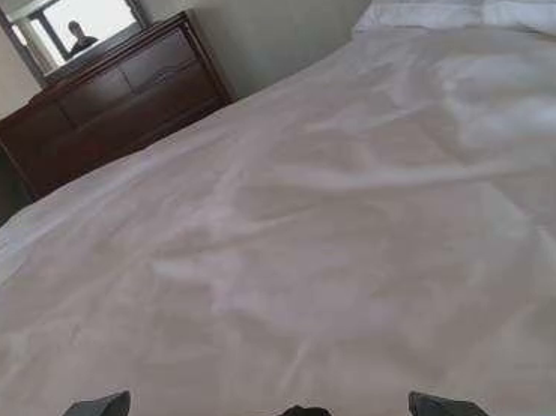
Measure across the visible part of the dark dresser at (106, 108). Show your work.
Physical size ≈ 114.2 cm
Edges: (9, 158), (208, 56)
Size in pixels = √((208 − 9)² + (158 − 56)²) = 224 px
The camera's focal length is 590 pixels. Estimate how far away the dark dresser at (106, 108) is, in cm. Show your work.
Depth = focal length × physical size / size in pixels = 590 × 114.2 / 224 = 300.8 cm
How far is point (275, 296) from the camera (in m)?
0.487
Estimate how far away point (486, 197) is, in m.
0.452
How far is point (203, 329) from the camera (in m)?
0.498
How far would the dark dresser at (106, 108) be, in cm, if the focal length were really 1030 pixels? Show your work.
Depth = focal length × physical size / size in pixels = 1030 × 114.2 / 224 = 525.1 cm
